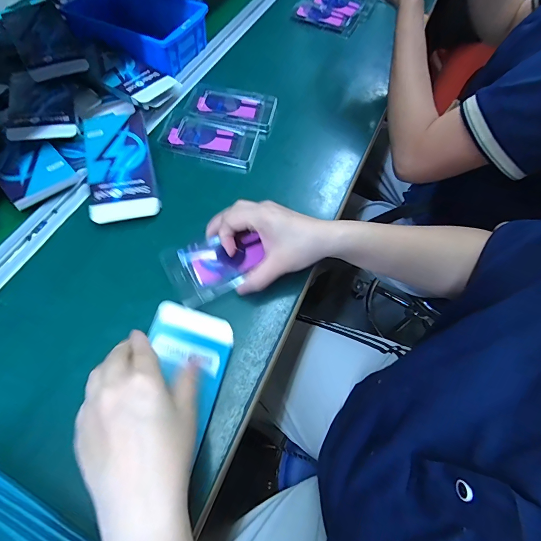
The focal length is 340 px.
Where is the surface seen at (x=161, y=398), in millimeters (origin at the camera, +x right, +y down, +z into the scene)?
(-77, 91, 244)

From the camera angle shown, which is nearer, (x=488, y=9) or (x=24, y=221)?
(x=24, y=221)

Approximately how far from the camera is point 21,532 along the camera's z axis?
23.4 cm

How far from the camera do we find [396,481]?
0.26m

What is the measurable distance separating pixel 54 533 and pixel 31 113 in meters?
0.45

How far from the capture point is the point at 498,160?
1.273ft

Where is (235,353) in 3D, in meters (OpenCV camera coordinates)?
(-0.035, 0.083, 0.345)

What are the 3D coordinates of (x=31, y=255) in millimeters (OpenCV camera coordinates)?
(-268, -17, 387)

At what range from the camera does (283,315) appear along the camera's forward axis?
36.8 centimetres

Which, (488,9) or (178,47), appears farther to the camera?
(488,9)

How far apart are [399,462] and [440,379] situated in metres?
0.07

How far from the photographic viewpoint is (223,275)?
37.3 cm

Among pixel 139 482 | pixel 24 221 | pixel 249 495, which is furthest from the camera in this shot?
pixel 249 495

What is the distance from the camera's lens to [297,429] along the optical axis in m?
0.54

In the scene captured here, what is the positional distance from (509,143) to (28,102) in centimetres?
57.6

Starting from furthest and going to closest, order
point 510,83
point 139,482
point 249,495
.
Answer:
point 249,495 > point 510,83 > point 139,482

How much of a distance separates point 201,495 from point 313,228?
25.6cm

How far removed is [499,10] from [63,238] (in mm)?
828

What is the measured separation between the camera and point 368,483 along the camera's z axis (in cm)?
28.6

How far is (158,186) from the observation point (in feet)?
1.41

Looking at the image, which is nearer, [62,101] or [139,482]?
[139,482]

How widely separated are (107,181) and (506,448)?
45.3cm

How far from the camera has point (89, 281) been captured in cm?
37.3
